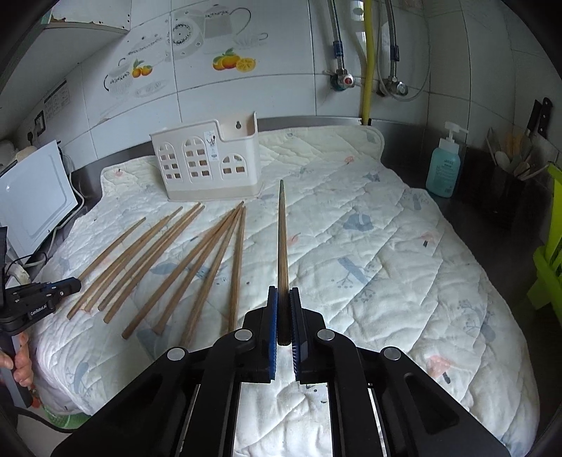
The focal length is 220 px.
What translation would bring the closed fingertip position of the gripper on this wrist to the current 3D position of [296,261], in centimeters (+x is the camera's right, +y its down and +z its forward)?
(1.6, -1.2, 10.6)

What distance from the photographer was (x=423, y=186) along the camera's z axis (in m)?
0.397

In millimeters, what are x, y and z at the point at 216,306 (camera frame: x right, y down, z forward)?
(-61, 64, 194)

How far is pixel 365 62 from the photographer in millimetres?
357

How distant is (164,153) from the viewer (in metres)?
0.323

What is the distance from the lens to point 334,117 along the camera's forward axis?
433mm

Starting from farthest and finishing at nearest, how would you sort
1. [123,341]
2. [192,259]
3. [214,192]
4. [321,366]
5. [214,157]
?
1. [214,192]
2. [214,157]
3. [192,259]
4. [123,341]
5. [321,366]

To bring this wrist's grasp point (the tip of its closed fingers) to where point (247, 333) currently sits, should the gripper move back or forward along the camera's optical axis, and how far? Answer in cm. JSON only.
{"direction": "back", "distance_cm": 5.0}

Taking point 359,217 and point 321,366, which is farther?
point 359,217

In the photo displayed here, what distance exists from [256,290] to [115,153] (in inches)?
23.06

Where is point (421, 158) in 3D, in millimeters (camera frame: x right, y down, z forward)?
(389, -223, 475)

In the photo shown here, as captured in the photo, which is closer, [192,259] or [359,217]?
[192,259]

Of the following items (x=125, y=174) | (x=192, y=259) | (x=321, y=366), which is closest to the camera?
(x=321, y=366)

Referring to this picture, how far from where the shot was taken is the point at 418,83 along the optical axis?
1.216 ft

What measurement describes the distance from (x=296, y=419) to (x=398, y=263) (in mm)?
188

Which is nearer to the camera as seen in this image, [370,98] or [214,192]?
[214,192]

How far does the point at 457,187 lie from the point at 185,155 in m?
0.540

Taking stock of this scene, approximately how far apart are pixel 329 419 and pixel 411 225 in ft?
0.870

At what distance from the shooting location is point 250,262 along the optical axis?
0.782 feet

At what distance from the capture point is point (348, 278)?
20.8 cm

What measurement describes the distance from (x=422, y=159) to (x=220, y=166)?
0.520m

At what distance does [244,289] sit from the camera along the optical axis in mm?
208

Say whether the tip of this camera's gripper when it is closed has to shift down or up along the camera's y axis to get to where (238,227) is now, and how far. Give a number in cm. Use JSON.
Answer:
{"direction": "up", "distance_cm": 5.2}

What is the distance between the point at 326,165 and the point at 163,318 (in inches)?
17.25

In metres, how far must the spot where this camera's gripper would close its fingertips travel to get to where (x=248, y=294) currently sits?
0.082

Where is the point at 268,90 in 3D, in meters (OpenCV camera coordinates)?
(-0.027, -0.342, 0.413)

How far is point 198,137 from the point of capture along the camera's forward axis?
11.72 inches
